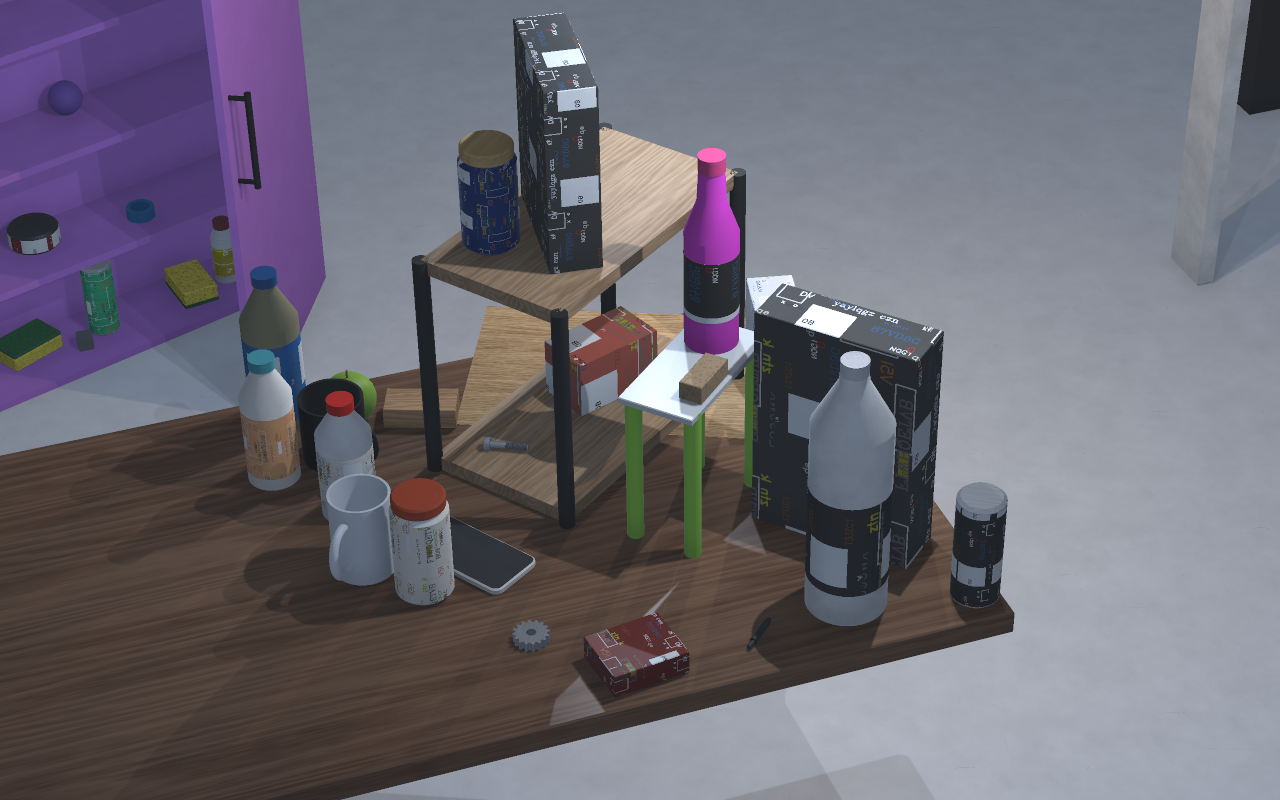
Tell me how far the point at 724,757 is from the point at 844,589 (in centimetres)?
99.4

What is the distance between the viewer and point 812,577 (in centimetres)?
277.6

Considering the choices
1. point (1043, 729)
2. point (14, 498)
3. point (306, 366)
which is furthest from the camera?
point (306, 366)

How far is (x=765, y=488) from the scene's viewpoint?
2.904m

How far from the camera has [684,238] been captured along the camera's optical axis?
279.5cm

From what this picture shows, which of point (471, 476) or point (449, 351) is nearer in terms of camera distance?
point (471, 476)

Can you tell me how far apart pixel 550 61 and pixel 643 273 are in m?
1.957

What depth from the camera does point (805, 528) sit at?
2.905m

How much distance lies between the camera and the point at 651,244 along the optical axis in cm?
288.4

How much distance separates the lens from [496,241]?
2.843 m

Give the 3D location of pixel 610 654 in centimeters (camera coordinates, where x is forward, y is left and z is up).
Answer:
(271.4, 3.0, -26.0)

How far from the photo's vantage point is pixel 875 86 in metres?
5.238

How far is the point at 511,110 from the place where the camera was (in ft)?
16.998

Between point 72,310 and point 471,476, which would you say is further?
point 72,310

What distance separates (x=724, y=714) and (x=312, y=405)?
99.3 centimetres

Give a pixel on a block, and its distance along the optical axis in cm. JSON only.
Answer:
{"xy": [410, 408], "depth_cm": 307.0}

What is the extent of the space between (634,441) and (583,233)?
0.228m

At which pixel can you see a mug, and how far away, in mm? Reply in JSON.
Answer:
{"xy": [360, 529], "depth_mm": 2807}

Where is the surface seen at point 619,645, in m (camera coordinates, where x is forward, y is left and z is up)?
(2.725, 0.021, -0.252)
